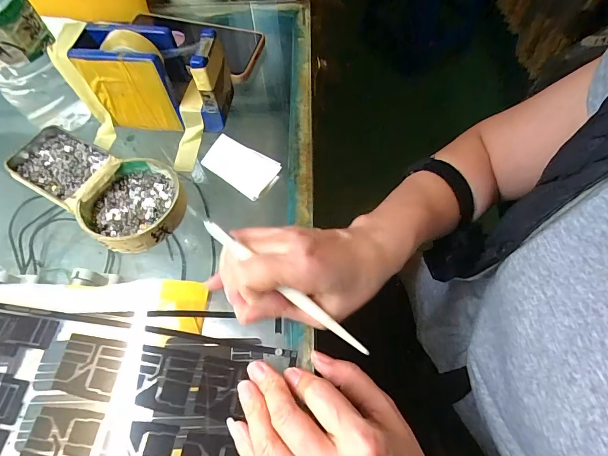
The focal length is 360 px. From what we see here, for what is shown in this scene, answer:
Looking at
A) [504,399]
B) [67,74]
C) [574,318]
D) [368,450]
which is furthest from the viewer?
[67,74]

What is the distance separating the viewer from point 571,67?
3.055ft

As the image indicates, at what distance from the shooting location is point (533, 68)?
114.7 centimetres

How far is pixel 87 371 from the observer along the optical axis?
0.242 meters

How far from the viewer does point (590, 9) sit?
0.987 metres

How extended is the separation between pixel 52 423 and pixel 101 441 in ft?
0.123

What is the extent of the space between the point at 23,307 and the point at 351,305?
0.244 metres

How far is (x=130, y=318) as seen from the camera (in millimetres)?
257

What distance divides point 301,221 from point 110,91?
208 mm

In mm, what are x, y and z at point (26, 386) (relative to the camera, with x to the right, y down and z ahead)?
(-187, 107, 240)

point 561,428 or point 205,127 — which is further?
point 205,127

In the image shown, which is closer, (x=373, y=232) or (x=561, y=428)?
(x=561, y=428)

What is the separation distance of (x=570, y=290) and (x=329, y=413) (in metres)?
0.166

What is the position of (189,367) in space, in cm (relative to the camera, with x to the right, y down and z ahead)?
(-7.8, 9.5, 24.3)

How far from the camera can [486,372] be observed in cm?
27.7

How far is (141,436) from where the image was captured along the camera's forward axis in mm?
223

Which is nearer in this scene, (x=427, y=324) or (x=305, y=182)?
(x=305, y=182)

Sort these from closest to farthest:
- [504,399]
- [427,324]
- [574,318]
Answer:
[574,318] < [504,399] < [427,324]

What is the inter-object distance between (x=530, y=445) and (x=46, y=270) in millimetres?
560

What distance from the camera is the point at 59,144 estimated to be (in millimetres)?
346

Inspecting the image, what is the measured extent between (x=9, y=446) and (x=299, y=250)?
0.220 m

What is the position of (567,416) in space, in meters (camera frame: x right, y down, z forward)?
(0.149, 0.107, 0.202)

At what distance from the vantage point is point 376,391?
22.9 centimetres
